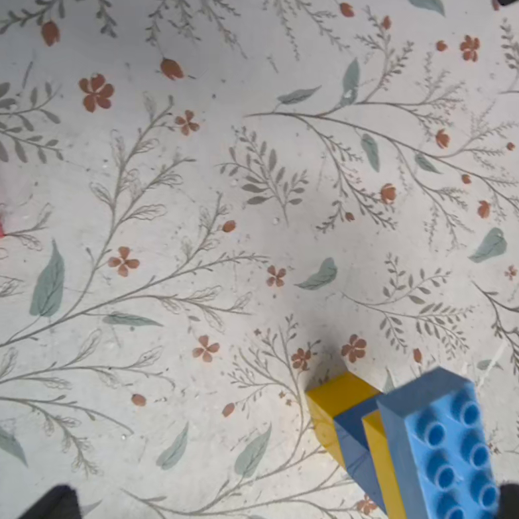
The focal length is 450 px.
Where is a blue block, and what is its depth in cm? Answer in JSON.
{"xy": [431, 415], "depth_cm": 16.1}
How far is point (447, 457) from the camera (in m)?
0.164
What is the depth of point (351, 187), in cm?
27.2
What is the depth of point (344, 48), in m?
0.266
